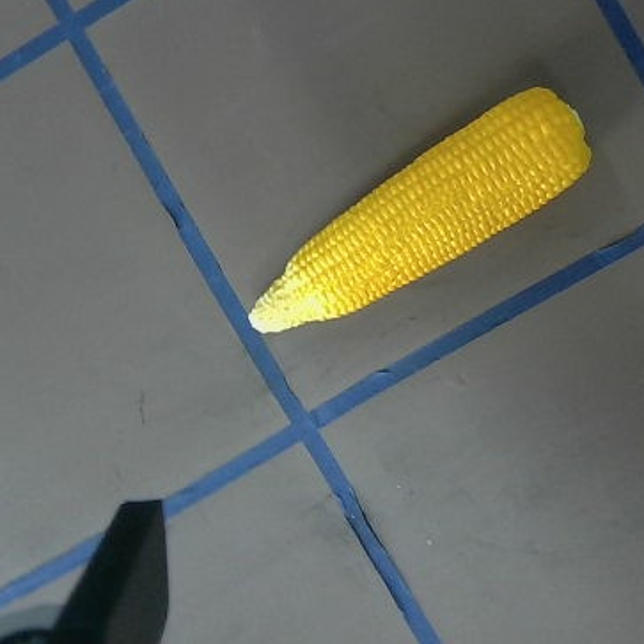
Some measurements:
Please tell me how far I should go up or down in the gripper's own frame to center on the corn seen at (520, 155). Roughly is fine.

Go 6 cm up.

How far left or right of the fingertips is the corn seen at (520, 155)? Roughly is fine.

It comes to 7 cm to the right.

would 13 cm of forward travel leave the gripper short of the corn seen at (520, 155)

yes

